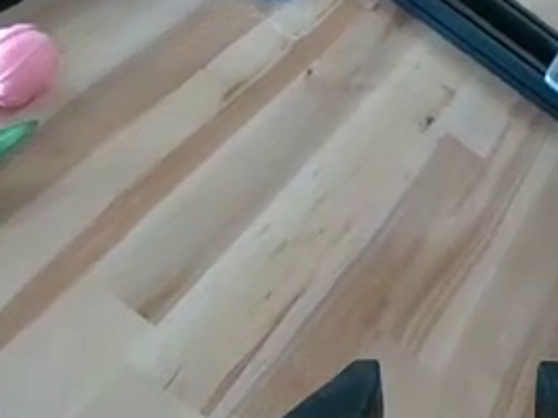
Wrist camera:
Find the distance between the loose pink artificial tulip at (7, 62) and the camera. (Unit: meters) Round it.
0.38 meters.
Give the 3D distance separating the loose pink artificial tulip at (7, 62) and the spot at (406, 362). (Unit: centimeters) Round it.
26 centimeters.
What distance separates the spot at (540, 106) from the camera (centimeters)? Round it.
52 centimeters.
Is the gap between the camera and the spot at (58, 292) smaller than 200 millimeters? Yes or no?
No.
